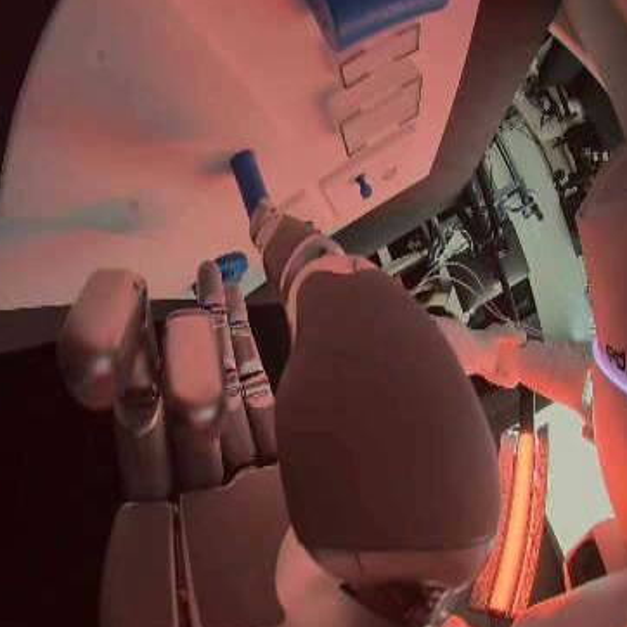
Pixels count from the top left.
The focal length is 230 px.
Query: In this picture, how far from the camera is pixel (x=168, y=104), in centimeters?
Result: 8.5
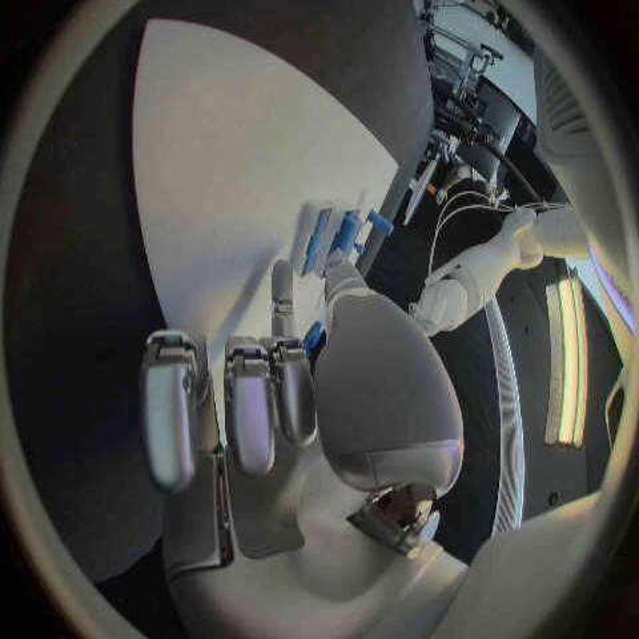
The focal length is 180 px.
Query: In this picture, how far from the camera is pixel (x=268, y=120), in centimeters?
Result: 6.7
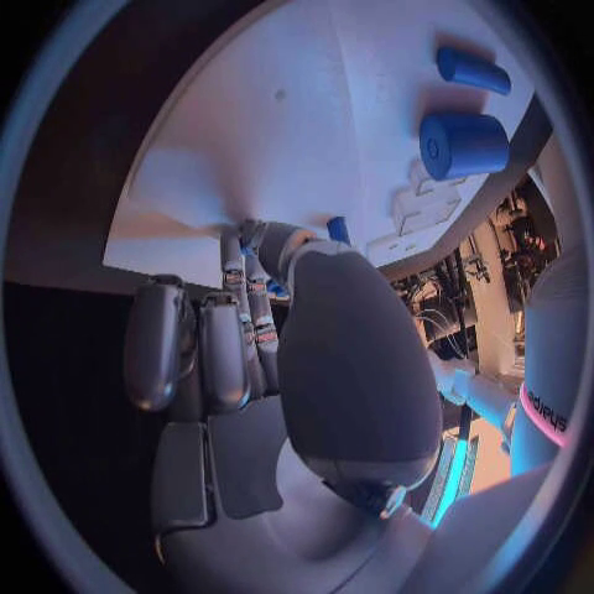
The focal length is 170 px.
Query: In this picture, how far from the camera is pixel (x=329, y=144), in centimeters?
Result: 7.8
